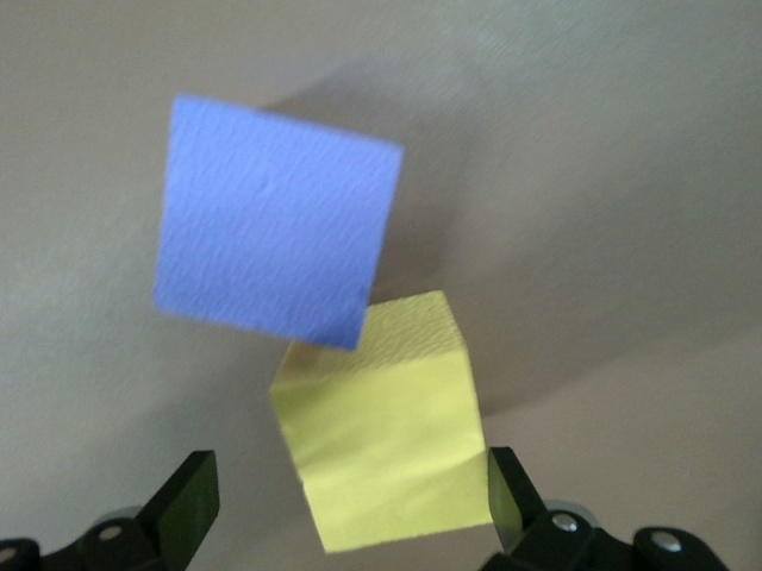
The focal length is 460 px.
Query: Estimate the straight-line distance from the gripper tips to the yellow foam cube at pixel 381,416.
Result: Around 3.7 cm, I'd say.
